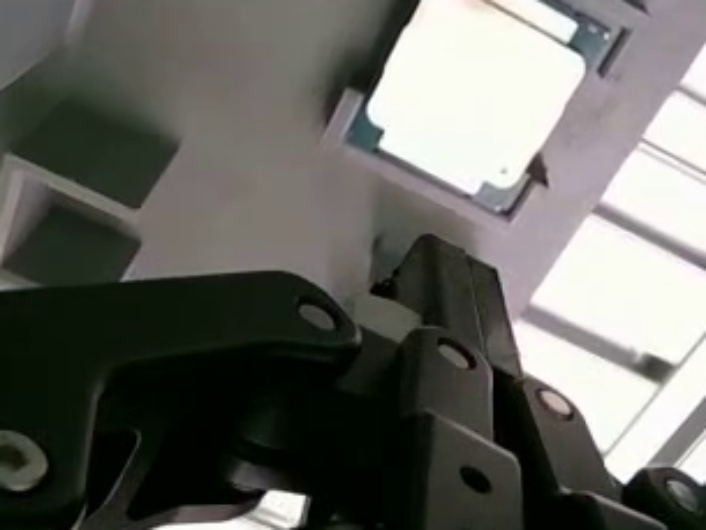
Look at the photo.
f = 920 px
I wonder if the surface at (116, 389) is further away from the camera than the surface at (334, 177). (yes/no)
No
What distance is the cpu at (475, 84) from the camera at? Roughly is fine. Write numbers in words.
Twenty-two centimetres
Is the surface at (332, 315) at less than 20 centimetres from the camera? (yes/no)
Yes
Compute the norm of the vector from the cpu at (475, 84) to the surface at (334, 177). Roughly is fine. Write numbers in words.
Five centimetres
How do the surface at (70, 52) and the surface at (373, 336) compare, which is closer to the camera?
The surface at (373, 336)
Is the surface at (10, 373) more in the foreground than the surface at (640, 260)? (yes/no)
Yes
